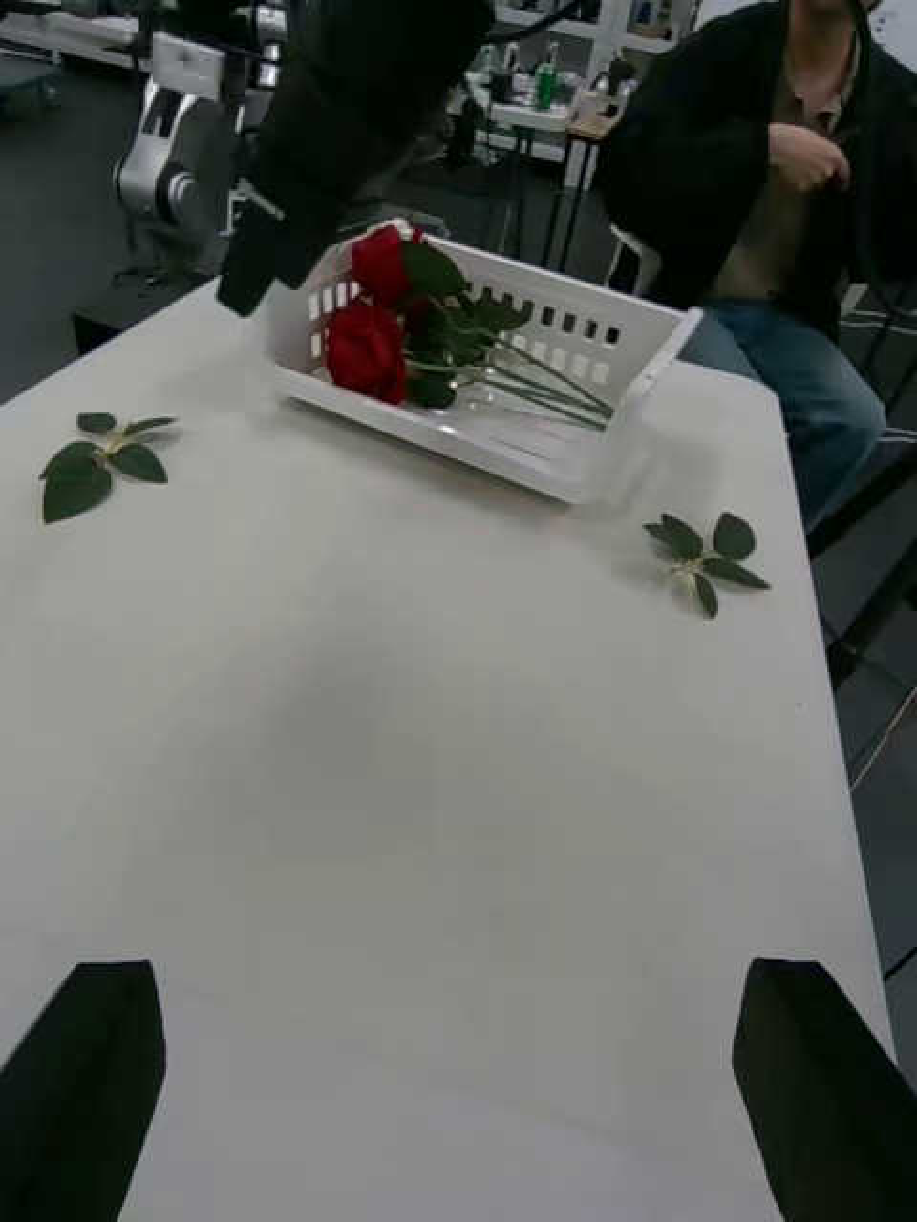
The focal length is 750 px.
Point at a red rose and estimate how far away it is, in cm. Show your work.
Position in the image: (362, 346)
Opposite edges: (327, 352), (404, 352)
Size in pixels = 404 - 327 = 77 px
Real size ≈ 7.6 cm
Depth = focal length · real size / size in pixels = 750 · 7.6 / 77 = 74.0 cm
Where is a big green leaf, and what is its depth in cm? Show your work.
Position in the image: (75, 485)
Opposite edges: (44, 496), (110, 474)
Size in pixels = √((110 - 44)² + (496 - 474)²) = 70 px
Real size ≈ 5.2 cm
Depth = focal length · real size / size in pixels = 750 · 5.2 / 70 = 55.7 cm
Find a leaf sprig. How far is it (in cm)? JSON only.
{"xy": [730, 541], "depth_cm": 65.2}
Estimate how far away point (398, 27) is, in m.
0.35
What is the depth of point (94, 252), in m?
2.98
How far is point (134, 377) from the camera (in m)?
0.73
